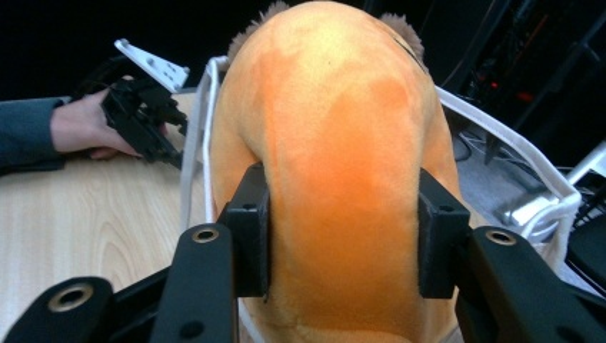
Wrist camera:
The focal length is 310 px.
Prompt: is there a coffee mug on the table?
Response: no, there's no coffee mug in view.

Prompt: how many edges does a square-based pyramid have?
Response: a square-based pyramid has eight edges.

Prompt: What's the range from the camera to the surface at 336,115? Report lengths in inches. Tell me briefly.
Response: About 3.1 inches from the camera.

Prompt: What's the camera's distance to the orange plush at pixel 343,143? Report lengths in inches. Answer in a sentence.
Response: That's 3.0 inches.

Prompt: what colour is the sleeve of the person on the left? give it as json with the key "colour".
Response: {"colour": "dark blue-grey"}

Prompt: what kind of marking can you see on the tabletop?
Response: it has a light wood grain pattern.

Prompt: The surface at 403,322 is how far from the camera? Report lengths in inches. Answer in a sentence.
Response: It's roughly 3.3 inches from the lens.

